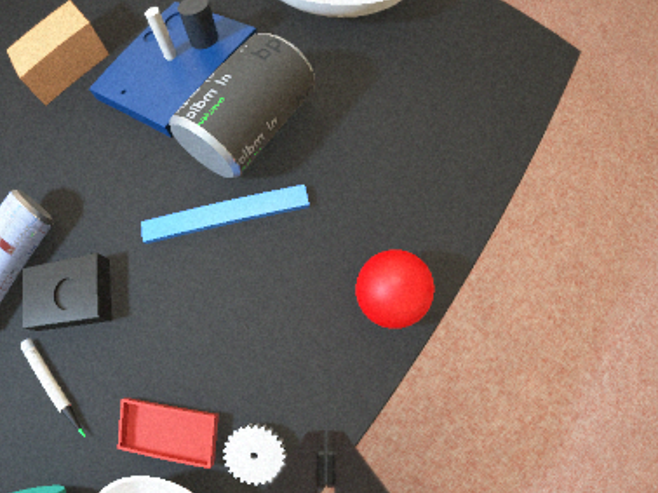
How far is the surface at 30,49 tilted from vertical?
Approximately 90 degrees.
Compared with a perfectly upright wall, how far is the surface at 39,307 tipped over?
Approximately 90 degrees.
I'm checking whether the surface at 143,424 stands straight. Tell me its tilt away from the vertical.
Approximately 90 degrees.
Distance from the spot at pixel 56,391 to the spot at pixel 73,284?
Approximately 9.3 cm.
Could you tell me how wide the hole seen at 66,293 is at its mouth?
Approximately 2.7 cm.
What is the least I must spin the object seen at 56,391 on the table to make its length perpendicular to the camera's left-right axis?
Approximately 47 degrees.
